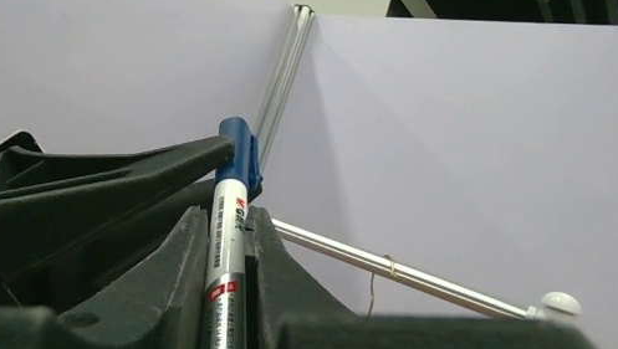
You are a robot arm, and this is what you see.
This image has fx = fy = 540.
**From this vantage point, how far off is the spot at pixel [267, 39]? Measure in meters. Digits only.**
0.933

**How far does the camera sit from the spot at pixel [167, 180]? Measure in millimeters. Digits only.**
159

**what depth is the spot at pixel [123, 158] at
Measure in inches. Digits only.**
6.7

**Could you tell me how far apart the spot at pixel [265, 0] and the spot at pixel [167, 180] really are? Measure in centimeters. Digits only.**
80.8

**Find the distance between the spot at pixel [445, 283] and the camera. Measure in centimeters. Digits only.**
52.5

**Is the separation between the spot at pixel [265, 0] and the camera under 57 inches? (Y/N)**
Y

